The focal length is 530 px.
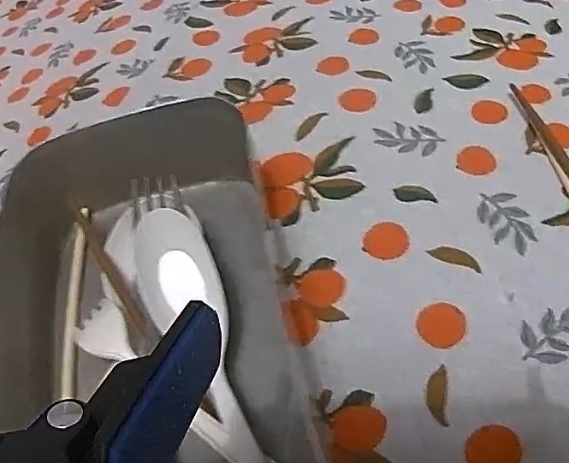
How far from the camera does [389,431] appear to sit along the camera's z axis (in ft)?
0.61

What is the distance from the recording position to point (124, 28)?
1.347 feet

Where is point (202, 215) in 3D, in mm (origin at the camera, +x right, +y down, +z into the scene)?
(-41, -7, 262)

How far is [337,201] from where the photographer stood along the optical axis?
0.26 metres

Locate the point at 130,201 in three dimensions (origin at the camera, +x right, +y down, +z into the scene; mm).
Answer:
(-83, -14, 272)

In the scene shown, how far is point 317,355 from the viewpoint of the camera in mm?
211

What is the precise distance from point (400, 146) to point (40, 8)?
1.423ft

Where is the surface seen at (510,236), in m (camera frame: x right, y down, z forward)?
(0.102, 0.004, 0.224)

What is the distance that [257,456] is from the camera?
0.17 metres

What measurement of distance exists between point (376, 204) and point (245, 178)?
6.9cm

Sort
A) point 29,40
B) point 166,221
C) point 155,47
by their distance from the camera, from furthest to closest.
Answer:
point 29,40 > point 155,47 > point 166,221

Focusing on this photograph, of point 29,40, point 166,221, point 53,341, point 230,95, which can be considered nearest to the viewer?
point 166,221

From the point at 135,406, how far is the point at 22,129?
32.6 centimetres

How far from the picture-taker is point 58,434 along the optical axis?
7.7cm

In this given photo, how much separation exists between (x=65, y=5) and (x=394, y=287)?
44.8 centimetres

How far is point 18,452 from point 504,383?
0.563 feet

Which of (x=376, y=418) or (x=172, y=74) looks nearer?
(x=376, y=418)

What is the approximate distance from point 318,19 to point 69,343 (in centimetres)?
27.7

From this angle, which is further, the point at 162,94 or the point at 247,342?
the point at 162,94

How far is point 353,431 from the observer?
0.19 meters

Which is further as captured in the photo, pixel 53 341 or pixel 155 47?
pixel 155 47

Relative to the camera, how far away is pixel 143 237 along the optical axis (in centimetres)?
21.0

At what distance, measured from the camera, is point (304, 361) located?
0.688 feet
